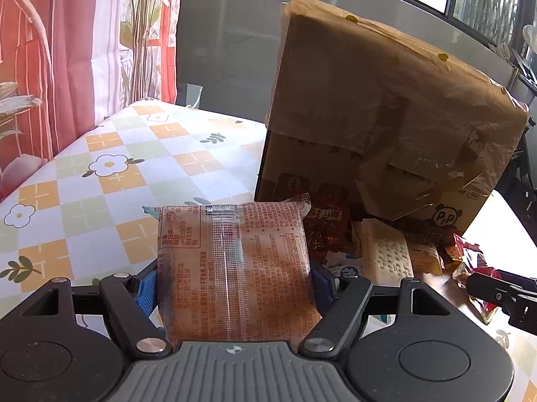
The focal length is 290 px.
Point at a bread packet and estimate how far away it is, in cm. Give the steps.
Pixel: (234, 263)
Opposite edges: (157, 280), (309, 272)
Apparent size = sqrt((309 - 157)^2 + (280 - 272)^2) = 152 px
Actual size ≈ 6.9 cm
Depth = focal length * actual size / apparent size = 290 * 6.9 / 152 = 13.2 cm
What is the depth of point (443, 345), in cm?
4.9
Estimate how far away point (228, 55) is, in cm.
136.2
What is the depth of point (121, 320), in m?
0.069
